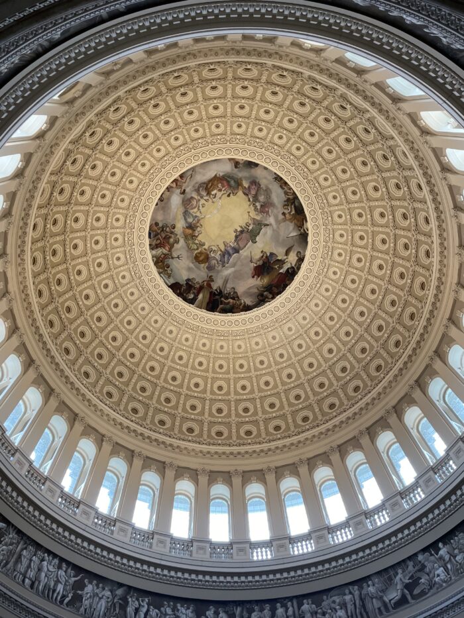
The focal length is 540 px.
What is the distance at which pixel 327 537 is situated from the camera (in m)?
20.8

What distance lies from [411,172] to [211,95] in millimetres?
9888

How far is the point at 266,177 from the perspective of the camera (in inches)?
1171

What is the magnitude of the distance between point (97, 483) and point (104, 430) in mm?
3076

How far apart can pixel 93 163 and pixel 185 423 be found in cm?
1359

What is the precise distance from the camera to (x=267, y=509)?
23281mm

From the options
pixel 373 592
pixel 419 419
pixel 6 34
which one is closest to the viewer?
pixel 6 34

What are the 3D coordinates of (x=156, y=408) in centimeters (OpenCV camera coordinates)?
(-389, 510, 2791)

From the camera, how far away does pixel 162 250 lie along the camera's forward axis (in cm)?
3062

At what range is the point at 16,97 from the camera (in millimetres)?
11648

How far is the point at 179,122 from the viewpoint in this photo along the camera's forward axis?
26.7 metres

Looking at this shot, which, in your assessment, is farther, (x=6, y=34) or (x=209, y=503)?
(x=209, y=503)

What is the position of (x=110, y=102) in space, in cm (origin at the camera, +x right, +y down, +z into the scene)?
(-495, -841, 2212)

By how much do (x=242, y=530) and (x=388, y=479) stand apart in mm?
6253

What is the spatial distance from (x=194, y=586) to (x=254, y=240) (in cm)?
1884

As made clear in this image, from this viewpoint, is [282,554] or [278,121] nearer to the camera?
[282,554]

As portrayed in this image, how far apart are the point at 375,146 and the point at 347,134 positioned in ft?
5.45

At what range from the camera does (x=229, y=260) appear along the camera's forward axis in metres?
32.1

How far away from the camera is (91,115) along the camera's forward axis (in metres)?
21.4

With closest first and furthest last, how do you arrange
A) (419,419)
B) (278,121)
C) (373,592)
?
(373,592)
(419,419)
(278,121)

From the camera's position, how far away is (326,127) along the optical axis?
1021 inches

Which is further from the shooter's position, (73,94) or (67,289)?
(67,289)

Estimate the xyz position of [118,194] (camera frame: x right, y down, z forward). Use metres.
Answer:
(-5.82, -5.87, 27.84)
